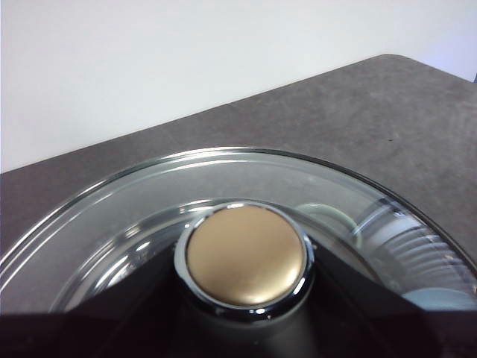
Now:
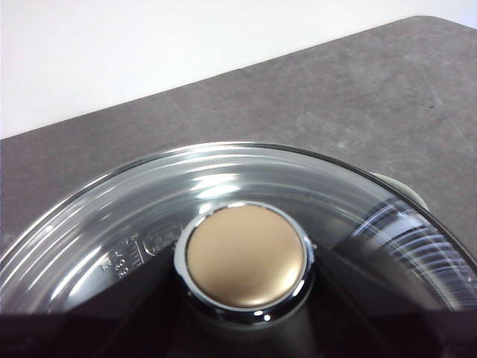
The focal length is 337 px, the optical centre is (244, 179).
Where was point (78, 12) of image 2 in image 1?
[89, 61]
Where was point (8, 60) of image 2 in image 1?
[27, 101]
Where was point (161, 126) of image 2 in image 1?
[158, 156]
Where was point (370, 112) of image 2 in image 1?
[337, 144]
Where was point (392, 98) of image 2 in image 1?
[357, 132]
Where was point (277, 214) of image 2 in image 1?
moved
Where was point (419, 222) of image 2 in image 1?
moved
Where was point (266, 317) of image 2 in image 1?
moved
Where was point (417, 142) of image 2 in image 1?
[375, 171]
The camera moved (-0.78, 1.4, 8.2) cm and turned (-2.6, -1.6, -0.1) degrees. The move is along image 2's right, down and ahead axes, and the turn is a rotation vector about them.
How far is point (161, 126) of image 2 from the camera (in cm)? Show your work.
Same point in image 1: (158, 156)
Lens distortion: small
Without the rotation = (158, 156) rotated by (2.6, 1.6, 0.1) degrees = (168, 141)
Parallax in y = 141 - 126 = 15 px
Pixels from centre = 141 - 179 = -38 px
Depth = (focal length * move down - pixels from centre * move ahead) / parallax = (337 * 1.4 - (-38) * 8.2) / 15 = (471.8 - (-311.6)) / 15 = 783.4 / 15 = 52.2 cm
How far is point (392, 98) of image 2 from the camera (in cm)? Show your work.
Same point in image 1: (357, 132)
Lens distortion: small
Without the rotation = (357, 132) rotated by (2.6, 1.6, 0.1) degrees = (369, 116)
Parallax in x = 369 - 392 = -23 px
Pixels from centre = 369 - 244 = 125 px
Depth = (focal length * move right - pixels from centre * move ahead) / parallax = (337 * (-0.78) - 125 * 8.2) / (-23) = (-262.86 - 1025) / (-23) = -1287.86 / (-23) = 56.0 cm
